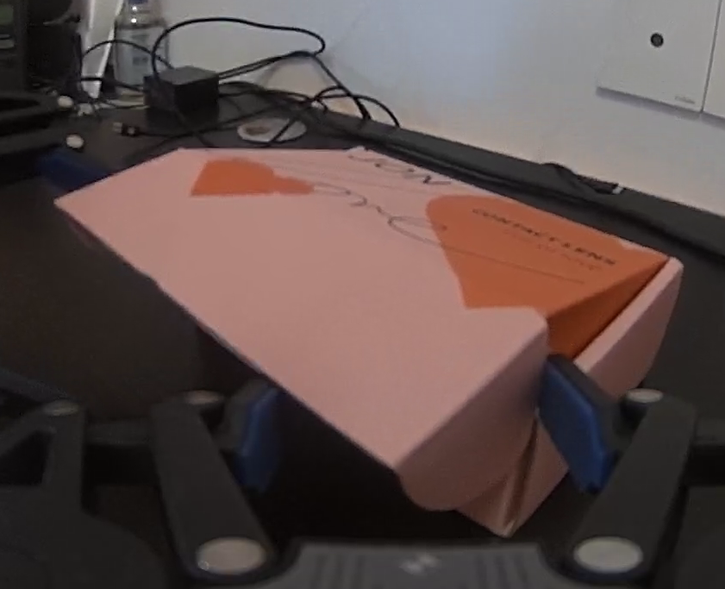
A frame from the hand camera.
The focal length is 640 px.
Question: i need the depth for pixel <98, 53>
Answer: Somewhere near 0.754 metres.

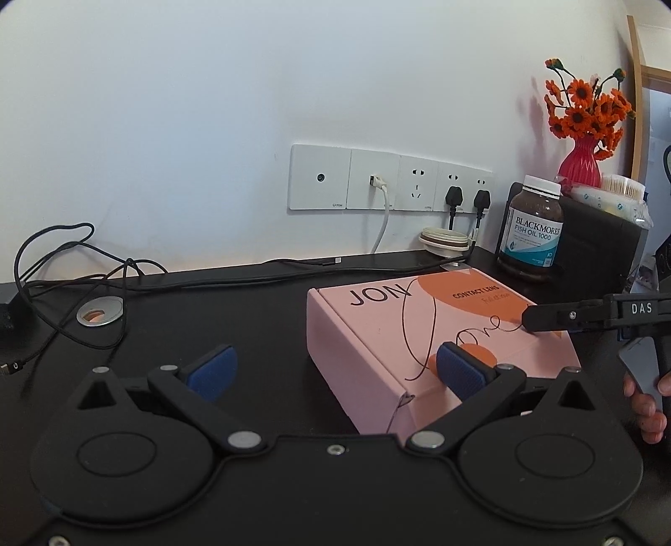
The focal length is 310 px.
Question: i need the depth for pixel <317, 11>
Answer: Somewhere near 0.321 metres.

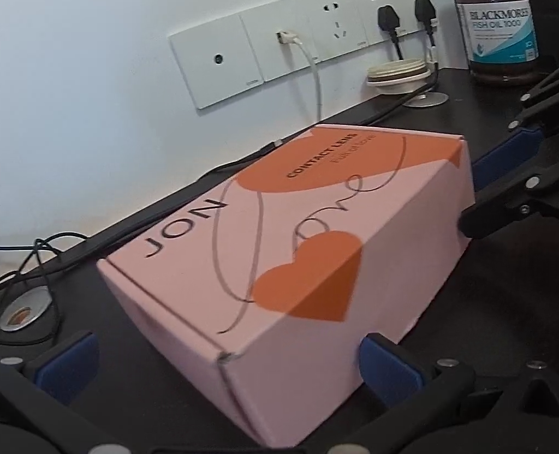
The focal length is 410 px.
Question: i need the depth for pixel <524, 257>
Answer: Somewhere near 0.196 metres.

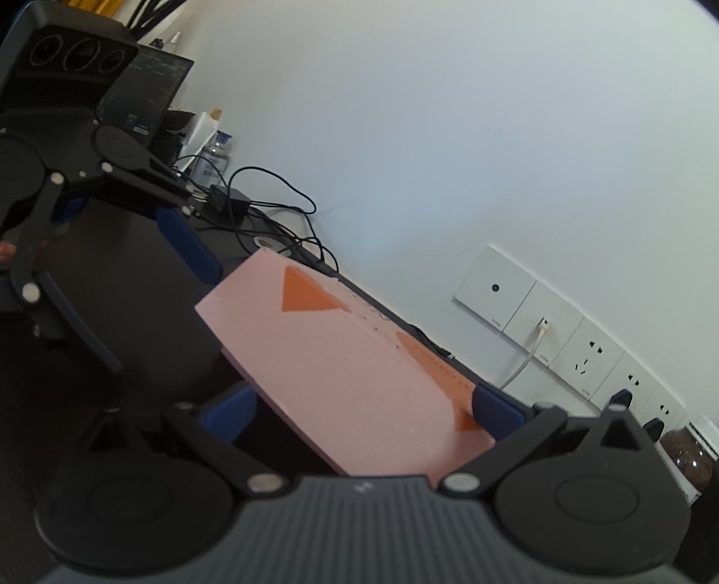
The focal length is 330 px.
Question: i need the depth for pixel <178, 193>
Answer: Somewhere near 0.186 metres.

